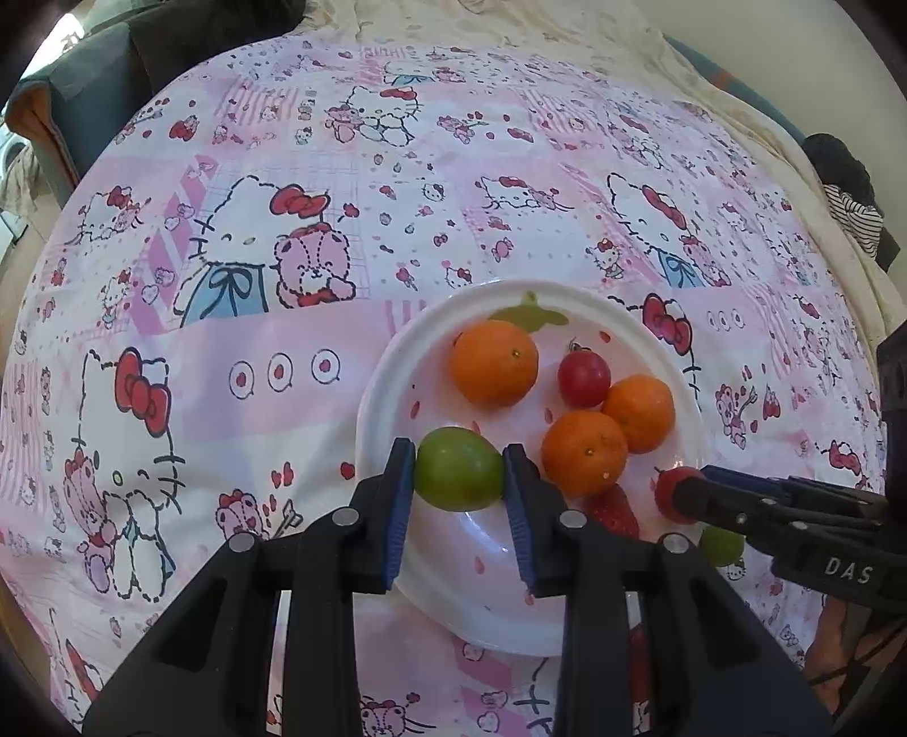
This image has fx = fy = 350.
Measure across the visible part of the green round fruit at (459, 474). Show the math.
Physical size ~ 2.9 cm
Edges: (459, 427), (459, 512)
Size in the image = 512 - 427 = 85 px
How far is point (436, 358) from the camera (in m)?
0.171
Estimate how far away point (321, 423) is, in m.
0.150
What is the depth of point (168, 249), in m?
0.151
